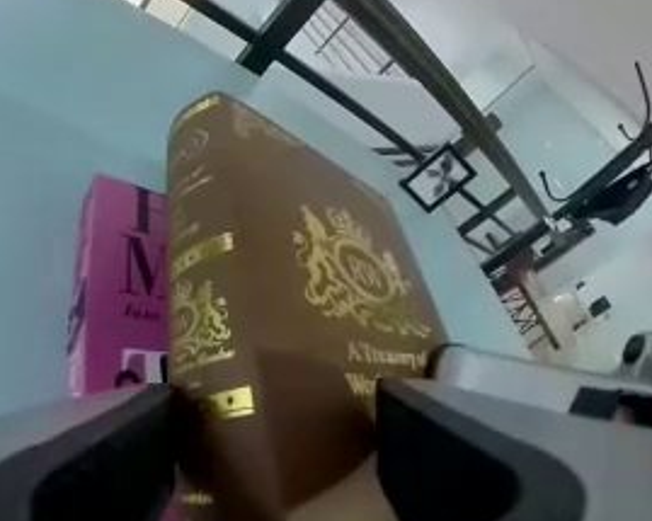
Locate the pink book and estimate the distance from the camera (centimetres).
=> (x=117, y=284), 16.8 centimeters
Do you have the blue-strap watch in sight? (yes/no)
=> No
